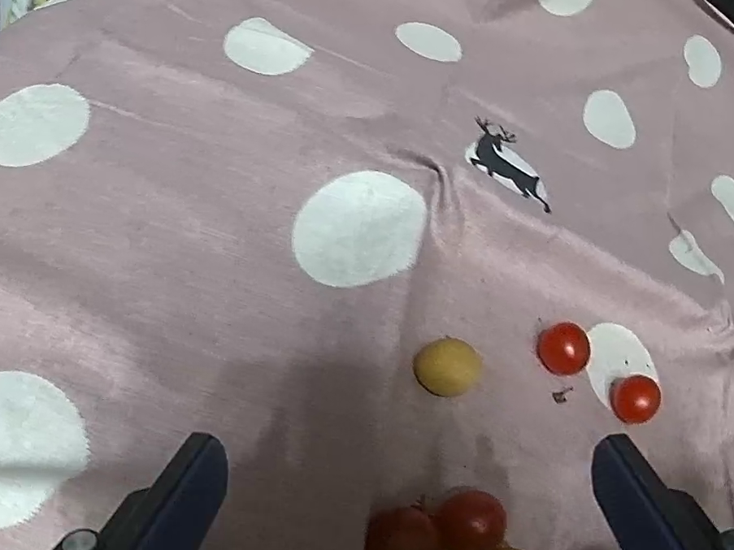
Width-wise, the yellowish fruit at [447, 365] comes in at 2.7 cm.
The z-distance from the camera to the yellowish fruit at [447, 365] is 21.1 cm.
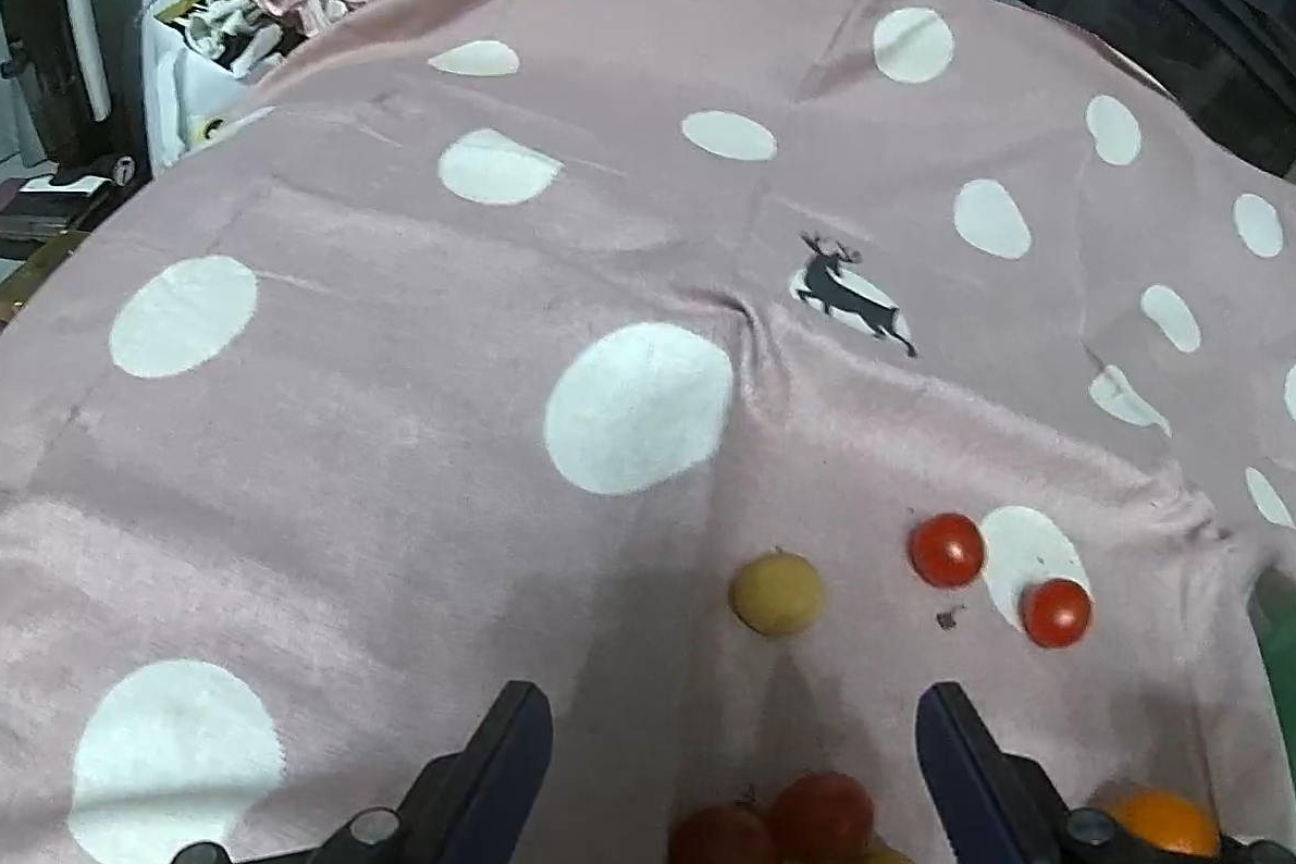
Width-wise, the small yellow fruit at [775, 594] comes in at 2.7 cm.
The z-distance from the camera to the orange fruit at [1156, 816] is 17.8 cm.
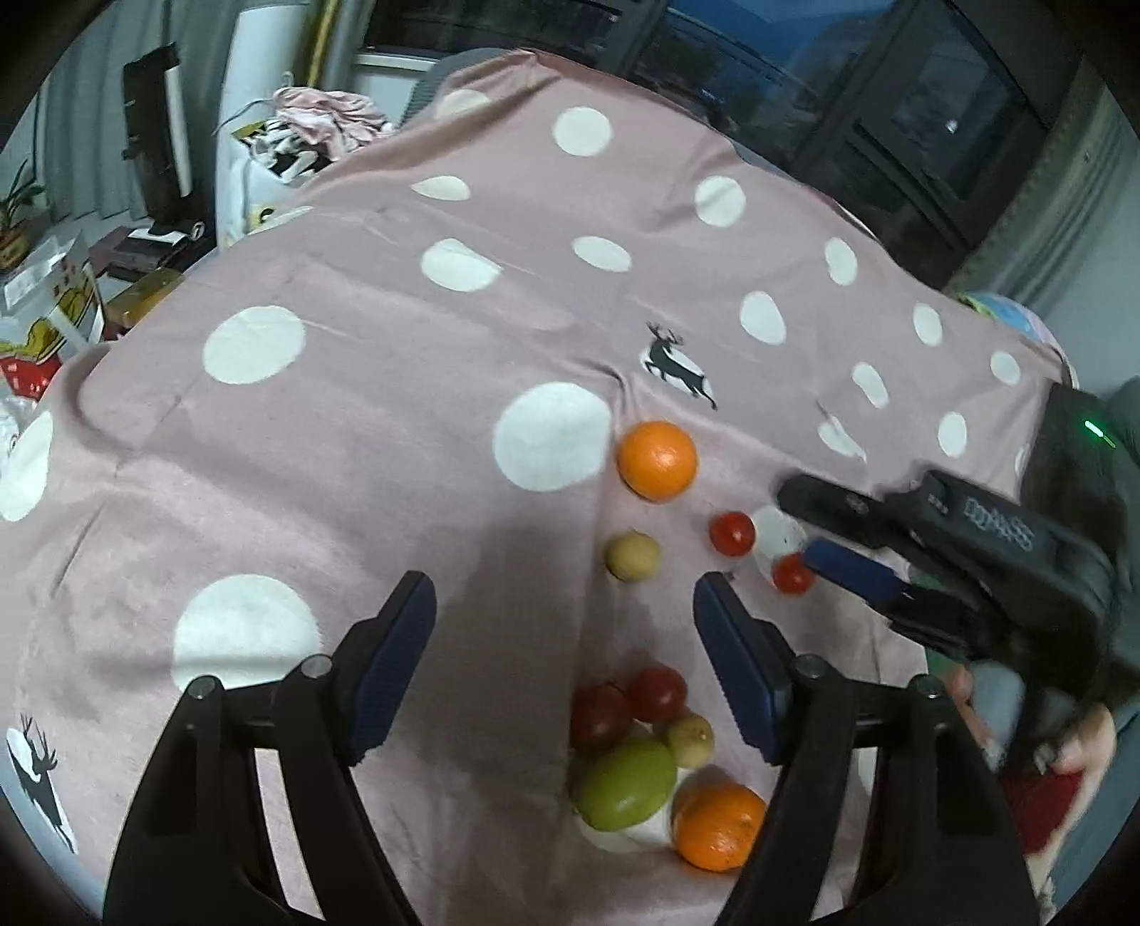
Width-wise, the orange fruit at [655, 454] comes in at 4.5 cm.
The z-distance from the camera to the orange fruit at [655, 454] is 23.2 cm.
